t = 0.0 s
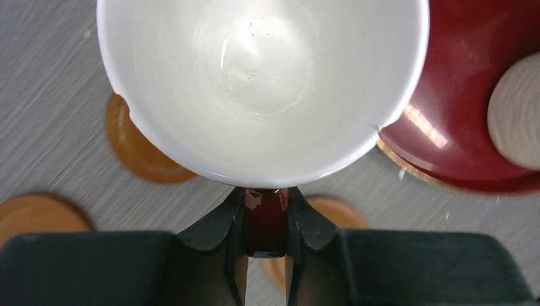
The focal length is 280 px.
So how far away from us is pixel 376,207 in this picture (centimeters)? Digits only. 26.6
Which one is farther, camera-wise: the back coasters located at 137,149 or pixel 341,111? back coasters located at 137,149
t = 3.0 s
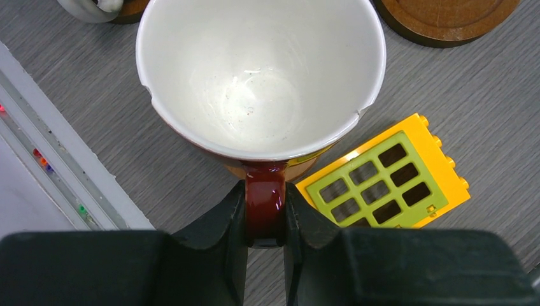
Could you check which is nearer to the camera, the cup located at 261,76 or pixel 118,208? cup located at 261,76
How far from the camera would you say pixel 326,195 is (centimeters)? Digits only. 17.9
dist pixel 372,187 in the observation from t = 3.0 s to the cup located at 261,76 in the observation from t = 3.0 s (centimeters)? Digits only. 9.9
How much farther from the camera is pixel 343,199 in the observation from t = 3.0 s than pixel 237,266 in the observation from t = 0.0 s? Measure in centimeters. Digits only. 7.2
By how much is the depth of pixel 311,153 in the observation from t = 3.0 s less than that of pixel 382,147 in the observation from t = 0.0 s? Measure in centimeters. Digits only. 12.9
